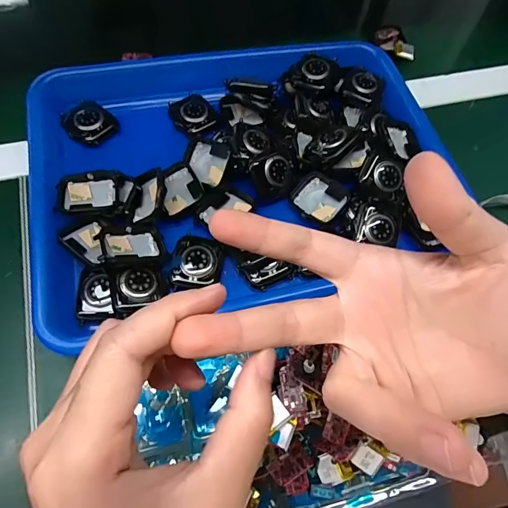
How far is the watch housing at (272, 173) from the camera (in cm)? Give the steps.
Edge pixels: (253, 184), (294, 168)
True span ≈ 3.5 cm
Apparent span = √((294 - 253)² + (184 - 168)²) = 44 px
Focal length ≈ 380 px
Depth = focal length × true span / apparent span = 380 × 3.5 / 44 = 30.2 cm
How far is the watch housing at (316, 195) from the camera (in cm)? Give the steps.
Edge pixels: (302, 181), (338, 214)
True span ≈ 4.0 cm
Apparent span = √((338 - 302)² + (214 - 181)²) = 49 px
Depth = focal length × true span / apparent span = 380 × 4.0 / 49 = 31.0 cm
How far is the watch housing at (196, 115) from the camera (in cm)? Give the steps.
Edge pixels: (173, 124), (213, 107)
True span ≈ 3.9 cm
Apparent span = √((213 - 173)² + (124 - 107)²) = 43 px
Depth = focal length × true span / apparent span = 380 × 3.9 / 43 = 34.5 cm
